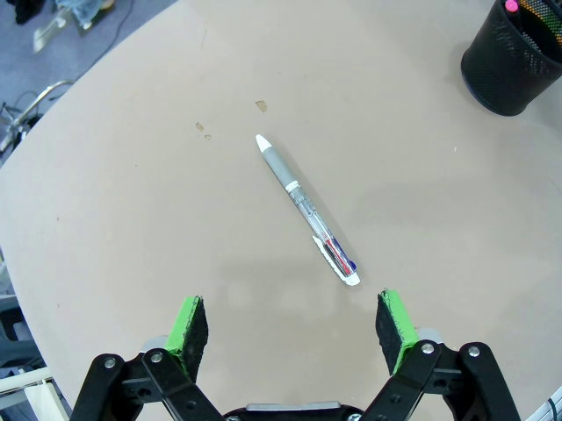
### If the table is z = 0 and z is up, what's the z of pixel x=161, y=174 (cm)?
0.0 centimeters

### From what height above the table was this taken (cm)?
24.5 centimeters

